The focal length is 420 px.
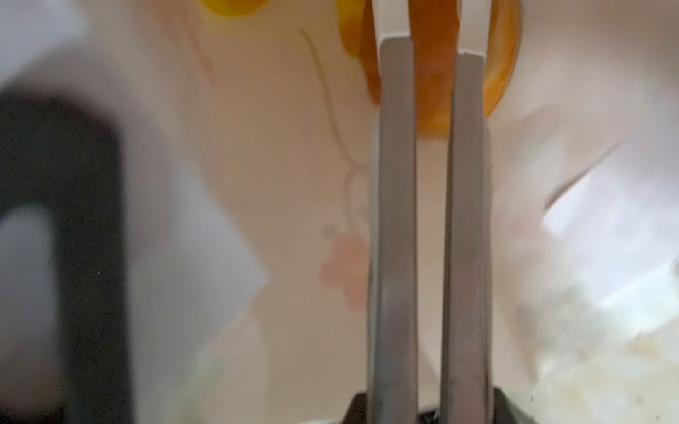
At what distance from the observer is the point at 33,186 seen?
0.071 meters

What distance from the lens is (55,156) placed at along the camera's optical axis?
0.233 ft

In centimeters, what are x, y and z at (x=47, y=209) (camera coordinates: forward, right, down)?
(7.4, -4.3, -0.1)

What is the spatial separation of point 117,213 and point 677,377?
20.7 centimetres

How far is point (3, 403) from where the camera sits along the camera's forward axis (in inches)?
3.58

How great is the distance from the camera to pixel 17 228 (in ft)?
0.243

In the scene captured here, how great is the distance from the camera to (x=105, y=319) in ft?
0.283

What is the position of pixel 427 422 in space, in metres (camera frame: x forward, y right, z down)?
(0.119, 0.026, 0.054)

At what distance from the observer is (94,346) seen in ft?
0.284

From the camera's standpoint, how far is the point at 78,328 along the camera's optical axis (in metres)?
0.084

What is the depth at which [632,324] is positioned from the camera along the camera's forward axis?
173 mm

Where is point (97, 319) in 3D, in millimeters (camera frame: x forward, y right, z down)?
(85, -41, 17)

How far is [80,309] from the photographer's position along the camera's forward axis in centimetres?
8.3
